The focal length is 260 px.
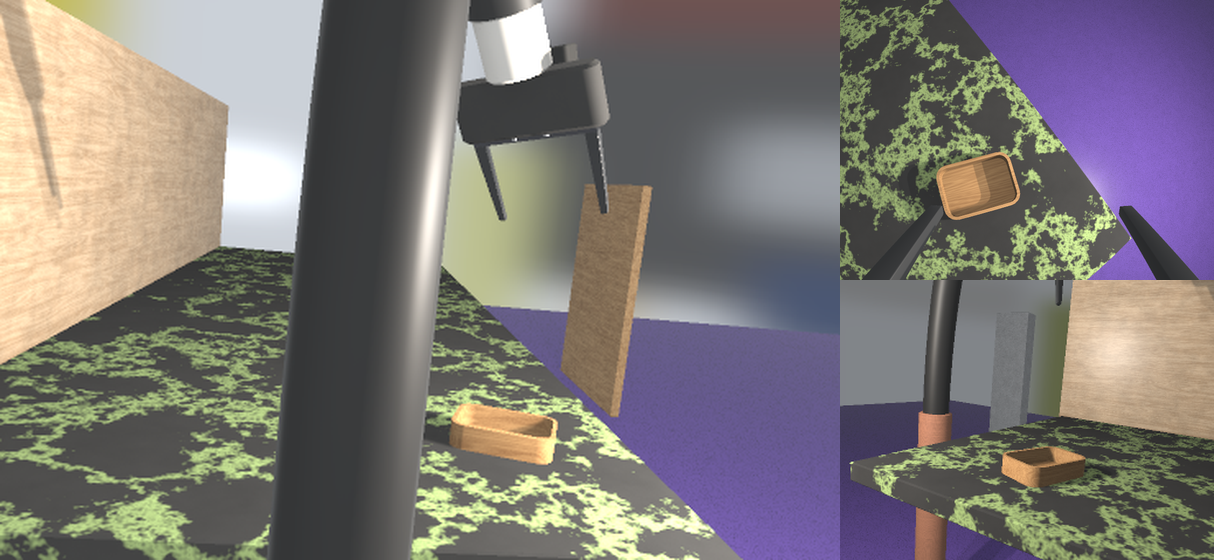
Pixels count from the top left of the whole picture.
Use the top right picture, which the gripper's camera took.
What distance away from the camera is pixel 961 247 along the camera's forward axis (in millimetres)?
376

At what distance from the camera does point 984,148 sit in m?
0.425

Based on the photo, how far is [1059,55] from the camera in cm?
121.8

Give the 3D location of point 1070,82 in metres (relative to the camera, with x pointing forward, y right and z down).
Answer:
(1.186, 0.207, -0.274)

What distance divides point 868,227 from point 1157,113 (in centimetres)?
132.6

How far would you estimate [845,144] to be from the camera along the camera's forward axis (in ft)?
1.257

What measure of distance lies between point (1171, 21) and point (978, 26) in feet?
4.331

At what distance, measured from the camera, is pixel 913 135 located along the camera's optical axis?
1.344 feet

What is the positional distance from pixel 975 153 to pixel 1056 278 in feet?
0.825

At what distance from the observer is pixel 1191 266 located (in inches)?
40.92

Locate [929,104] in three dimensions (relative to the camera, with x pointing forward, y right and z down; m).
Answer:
(0.428, -0.172, -0.063)

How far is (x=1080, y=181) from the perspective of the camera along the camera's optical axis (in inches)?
17.17

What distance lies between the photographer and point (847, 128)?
39.1 centimetres

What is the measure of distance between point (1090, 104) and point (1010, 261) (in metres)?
0.930

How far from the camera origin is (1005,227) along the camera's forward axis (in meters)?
0.396

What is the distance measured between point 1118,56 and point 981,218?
1209mm

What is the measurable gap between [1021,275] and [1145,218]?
0.901 metres

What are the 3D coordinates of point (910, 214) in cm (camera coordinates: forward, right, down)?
(37.5, -19.0, 12.1)
